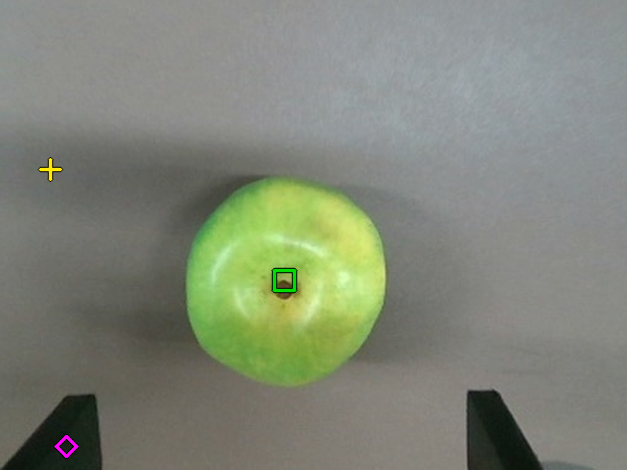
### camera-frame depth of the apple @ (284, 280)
roughly 22.4cm

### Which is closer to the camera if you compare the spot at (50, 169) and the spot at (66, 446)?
the spot at (66, 446)

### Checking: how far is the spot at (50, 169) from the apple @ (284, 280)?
roughly 13.1cm

